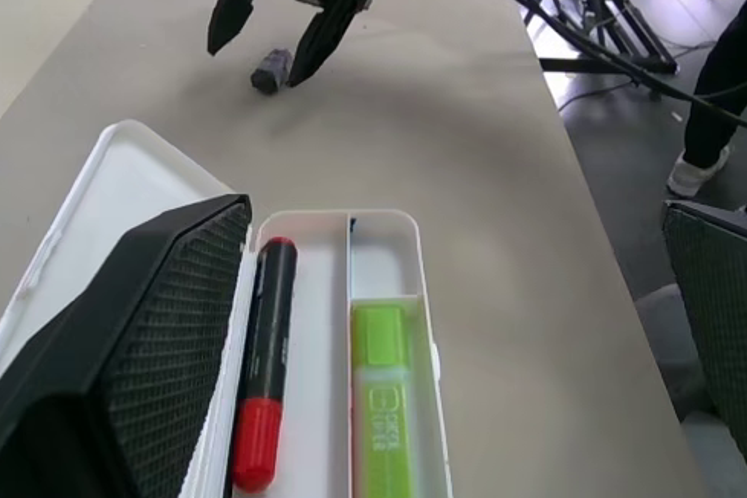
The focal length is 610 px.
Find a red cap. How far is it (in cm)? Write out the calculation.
Position in the image: (258, 426)
Opposite edges: (236, 443), (277, 448)
Size in the image = sqrt((277 - 236)^2 + (448 - 443)^2) = 41 px
Actual size ≈ 1.6 cm
Distance = focal length * actual size / size in the image = 610 * 1.6 / 41 = 23.8 cm
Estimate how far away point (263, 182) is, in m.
0.352
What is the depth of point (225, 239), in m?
0.092
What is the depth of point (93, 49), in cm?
45.2
